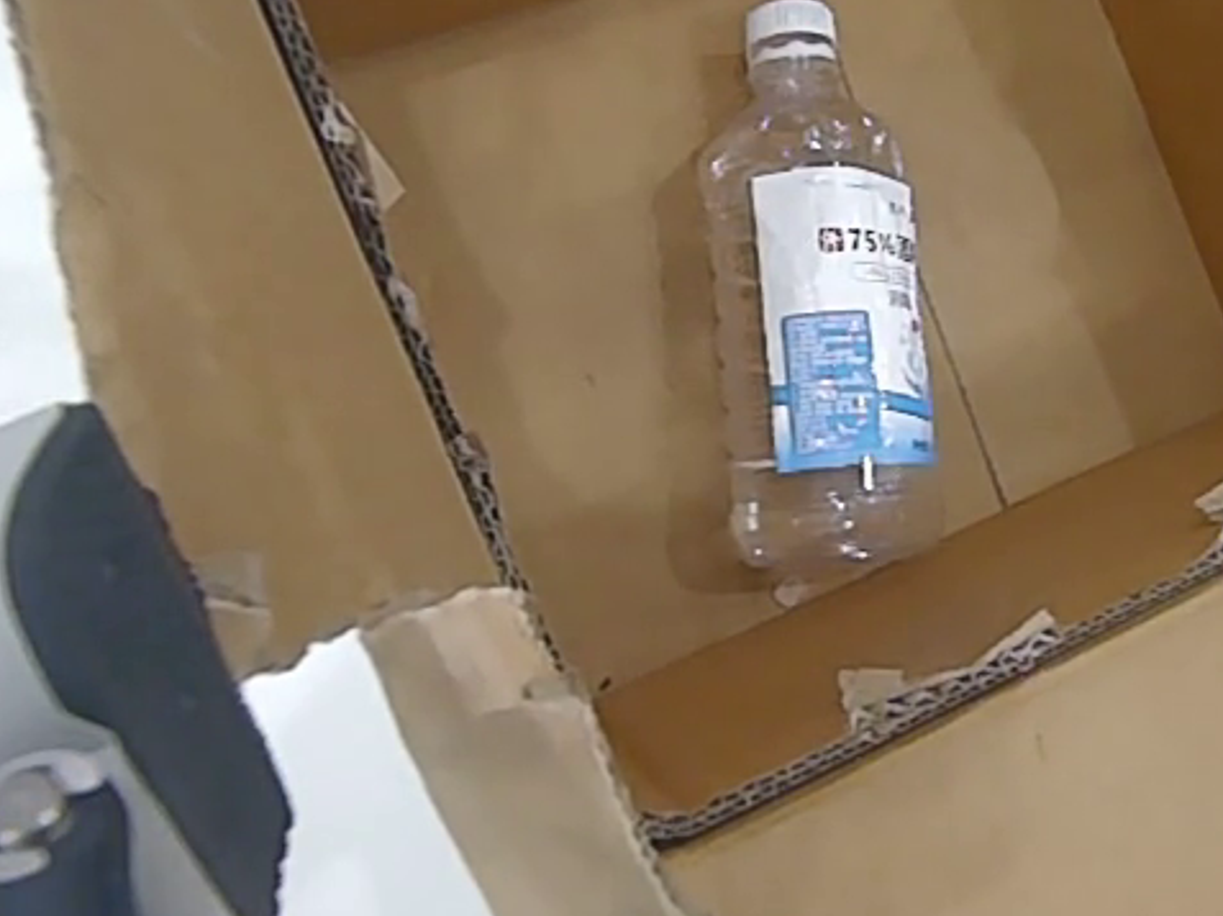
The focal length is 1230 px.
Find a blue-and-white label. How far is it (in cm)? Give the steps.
Location: (834, 234)
Opposite edges: (830, 168), (856, 462)
Apparent size = sqrt((856 - 830)^2 + (462 - 168)^2) = 295 px
Physical size ≈ 8.9 cm
Depth = focal length * physical size / apparent size = 1230 * 8.9 / 295 = 37.1 cm
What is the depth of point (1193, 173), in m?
0.46
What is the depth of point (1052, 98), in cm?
46.0
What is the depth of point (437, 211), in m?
0.40
